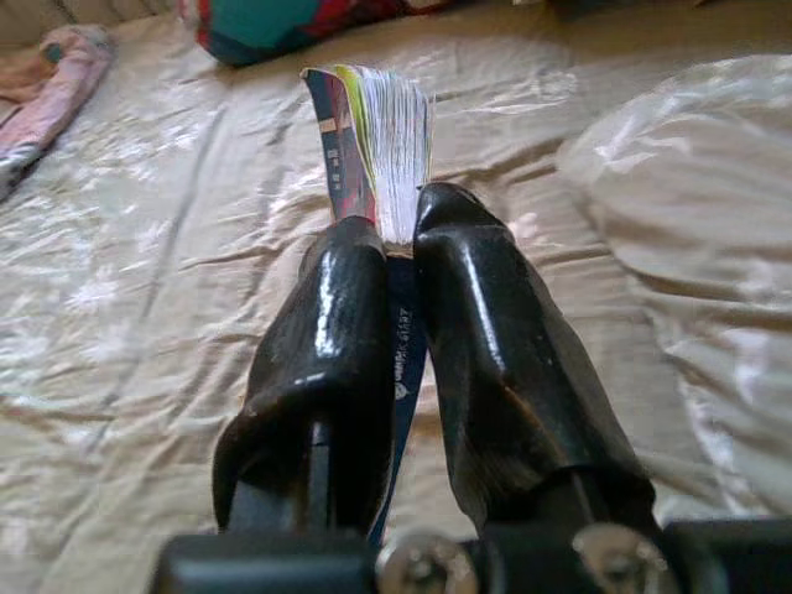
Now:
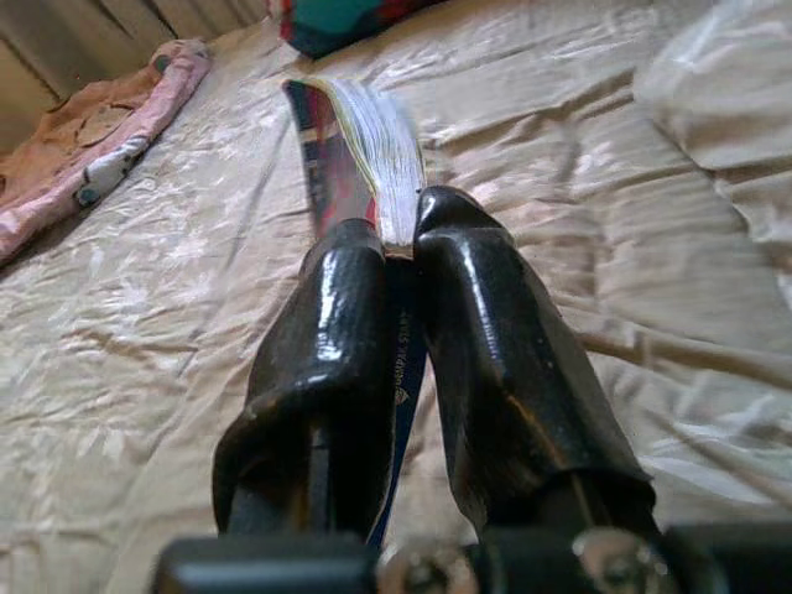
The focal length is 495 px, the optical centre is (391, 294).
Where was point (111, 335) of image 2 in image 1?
[6, 397]
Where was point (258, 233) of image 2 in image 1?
[177, 280]
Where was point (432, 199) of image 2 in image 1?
on the gripper
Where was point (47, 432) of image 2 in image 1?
out of view
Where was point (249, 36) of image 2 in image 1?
[158, 27]
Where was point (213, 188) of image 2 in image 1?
[123, 218]
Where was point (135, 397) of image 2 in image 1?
[38, 478]
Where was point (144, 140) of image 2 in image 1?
[35, 148]
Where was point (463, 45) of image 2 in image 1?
hidden
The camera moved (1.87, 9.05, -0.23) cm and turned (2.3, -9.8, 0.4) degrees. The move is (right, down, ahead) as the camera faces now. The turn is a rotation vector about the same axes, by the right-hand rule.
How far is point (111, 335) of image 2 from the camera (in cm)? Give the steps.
Same point in image 1: (6, 397)
Lens distortion: small
With the camera's turn undone = (6, 397) rotated by (-2.3, 9.8, -0.4) degrees = (125, 408)
Parallax in y = 408 - 335 = 73 px
Pixels from centre = 408 - 294 = 114 px
Depth = (focal length * move down - pixels from centre * move ahead) / parallax = (495 * 9.05 - 114 * (-0.23)) / 73 = (4479.75 - (-26.22)) / 73 = 4505.97 / 73 = 61.7 cm
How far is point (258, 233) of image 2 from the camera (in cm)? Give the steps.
Same point in image 1: (177, 280)
Lens distortion: small
With the camera's turn undone = (177, 280) rotated by (-2.3, 9.8, -0.4) degrees = (271, 301)
Parallax in y = 301 - 233 = 68 px
Pixels from centre = 301 - 294 = 7 px
Depth = (focal length * move down - pixels from centre * move ahead) / parallax = (495 * 9.05 - 7 * (-0.23)) / 68 = (4479.75 - (-1.61)) / 68 = 4481.36 / 68 = 65.9 cm
